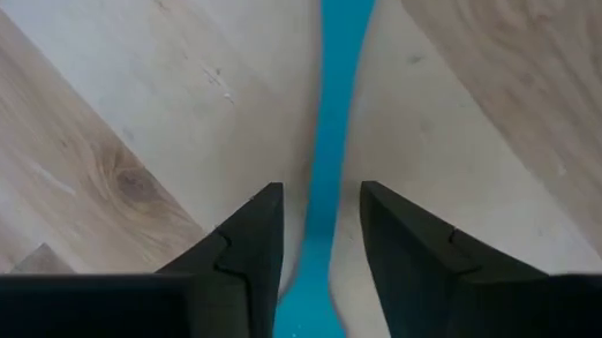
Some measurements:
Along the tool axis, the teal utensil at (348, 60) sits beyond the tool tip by 1 cm.
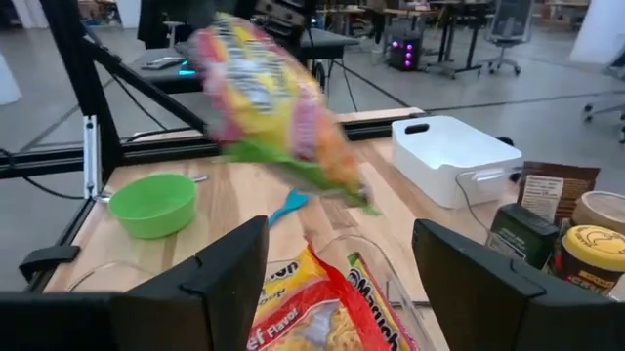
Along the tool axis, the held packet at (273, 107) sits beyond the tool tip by 7 cm.
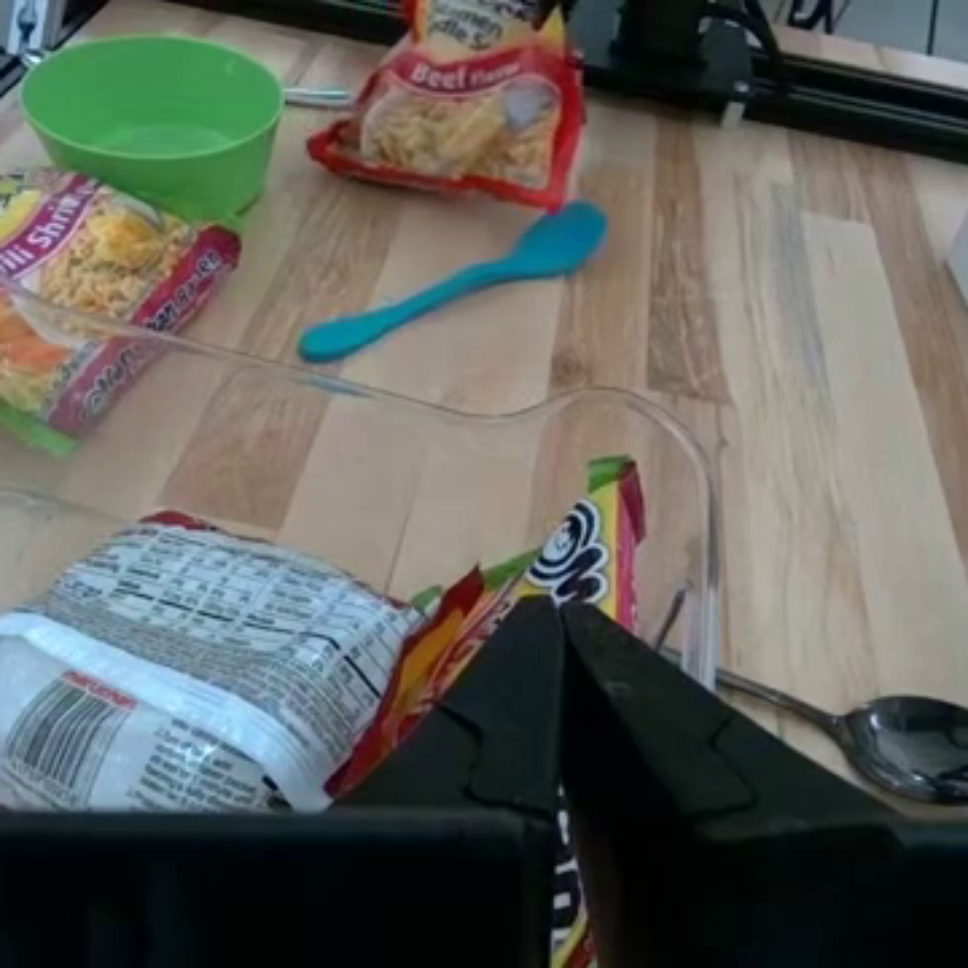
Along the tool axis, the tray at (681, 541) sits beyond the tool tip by 21 cm.
